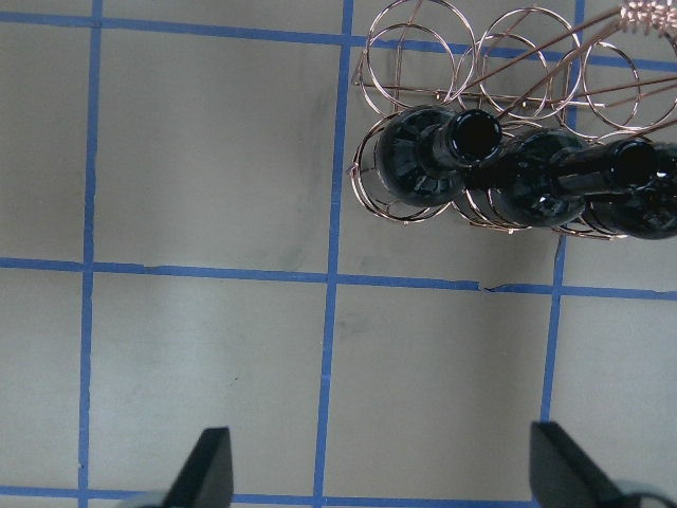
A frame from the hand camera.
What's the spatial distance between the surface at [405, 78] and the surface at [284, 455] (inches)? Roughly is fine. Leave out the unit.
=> 16
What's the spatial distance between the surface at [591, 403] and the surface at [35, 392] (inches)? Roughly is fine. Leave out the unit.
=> 23
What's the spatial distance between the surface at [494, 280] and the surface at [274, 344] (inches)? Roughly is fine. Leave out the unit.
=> 9
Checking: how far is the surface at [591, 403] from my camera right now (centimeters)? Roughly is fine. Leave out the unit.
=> 53
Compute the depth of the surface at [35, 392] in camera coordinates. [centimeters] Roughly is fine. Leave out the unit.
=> 50
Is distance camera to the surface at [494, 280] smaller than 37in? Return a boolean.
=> true
